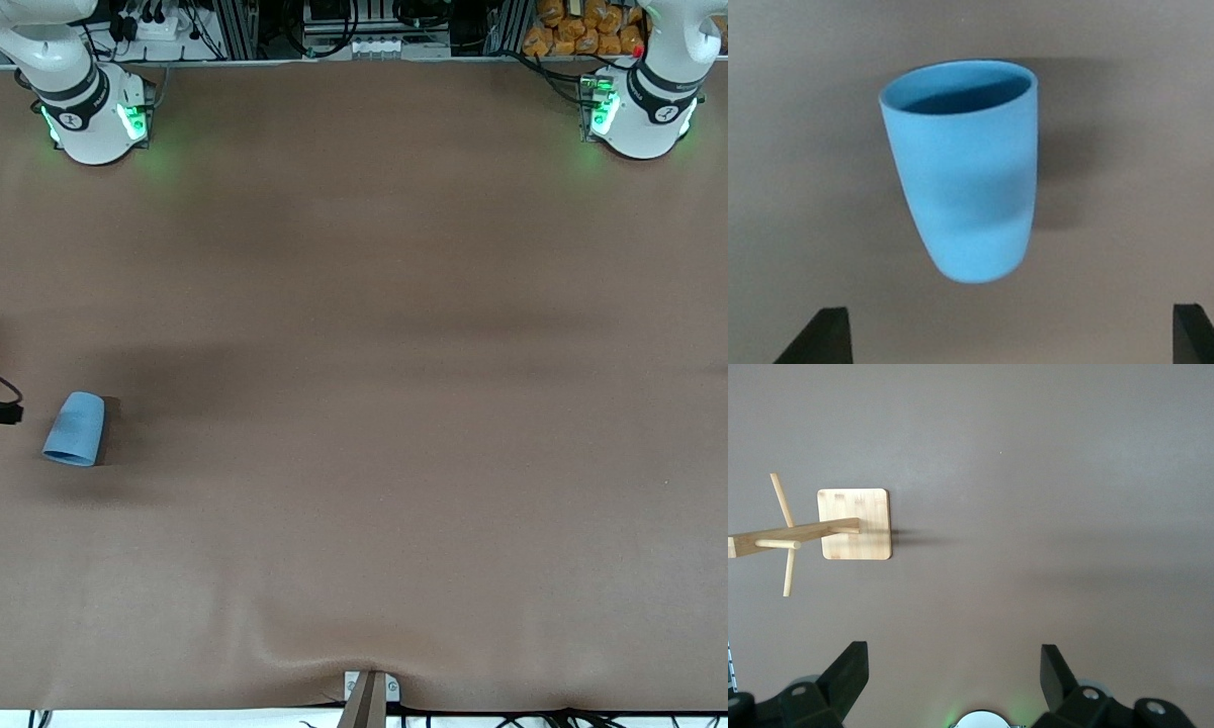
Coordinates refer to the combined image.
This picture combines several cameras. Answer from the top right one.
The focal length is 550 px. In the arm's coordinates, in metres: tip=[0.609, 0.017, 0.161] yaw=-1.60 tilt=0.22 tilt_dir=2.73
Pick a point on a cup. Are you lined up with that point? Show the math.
Cup: pixel (966, 173)
Where the gripper would land: (1050, 129)
Gap right in the picture: about -0.034 m
Gap up in the picture: about 0.004 m
Picture right, in the arm's axes = (cos(yaw), sin(yaw)) = (cos(-1.60), sin(-1.60)) = (-0.029, -1.000)
Picture up, in the arm's axes = (-sin(yaw), cos(yaw)) = (1.000, -0.029)
Move = gap right * picture right + gap up * picture up = -0.034 * (-0.029, -1.000) + 0.004 * (1.000, -0.029) = (0.005, 0.034) m
New position = tip + move = (0.609, 0.017) + (0.005, 0.034) = (0.614, 0.051) m
Length of the move = sqrt(0.005^2 + 0.034^2) = 0.034 m
Lined up (within 0.02 m)? 0.034 >= 0.02, so no
